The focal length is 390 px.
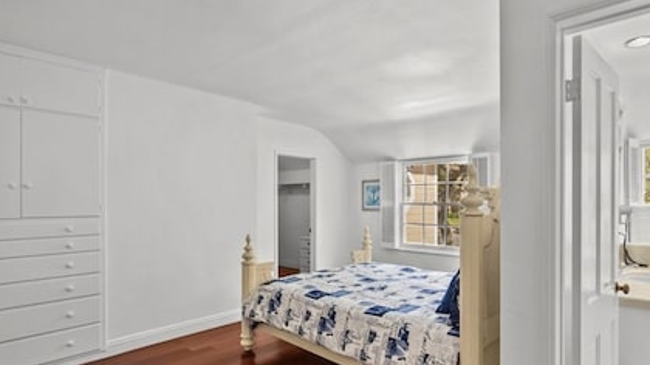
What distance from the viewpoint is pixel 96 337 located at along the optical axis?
339 centimetres

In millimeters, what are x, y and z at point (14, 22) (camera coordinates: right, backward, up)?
(-1915, -2760, 996)

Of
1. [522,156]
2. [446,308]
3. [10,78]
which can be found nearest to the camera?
[522,156]

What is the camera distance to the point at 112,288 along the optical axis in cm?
351

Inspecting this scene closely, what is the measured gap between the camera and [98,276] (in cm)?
343

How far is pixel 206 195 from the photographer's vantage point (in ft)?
13.6

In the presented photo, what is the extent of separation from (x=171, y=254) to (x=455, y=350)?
9.40 feet

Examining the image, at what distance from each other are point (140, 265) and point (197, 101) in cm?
166

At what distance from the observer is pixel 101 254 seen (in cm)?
346

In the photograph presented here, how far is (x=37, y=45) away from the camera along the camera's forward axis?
314 centimetres

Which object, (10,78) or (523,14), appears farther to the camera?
(10,78)

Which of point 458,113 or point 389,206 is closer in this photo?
point 458,113

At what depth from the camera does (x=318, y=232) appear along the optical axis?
5603 millimetres

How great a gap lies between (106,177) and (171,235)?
0.75 meters

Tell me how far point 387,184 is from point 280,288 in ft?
9.20

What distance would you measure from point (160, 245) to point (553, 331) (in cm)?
344

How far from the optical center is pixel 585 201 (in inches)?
54.6

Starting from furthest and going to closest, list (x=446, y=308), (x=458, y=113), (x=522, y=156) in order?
(x=458, y=113) → (x=446, y=308) → (x=522, y=156)

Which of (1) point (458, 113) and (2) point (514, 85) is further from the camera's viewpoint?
(1) point (458, 113)

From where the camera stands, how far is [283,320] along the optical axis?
307 cm

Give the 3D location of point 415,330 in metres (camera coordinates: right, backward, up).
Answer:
(0.54, -2.19, -0.87)

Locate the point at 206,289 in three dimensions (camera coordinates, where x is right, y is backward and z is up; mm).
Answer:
(-1169, -4094, -1107)

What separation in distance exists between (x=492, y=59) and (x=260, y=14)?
1626 millimetres
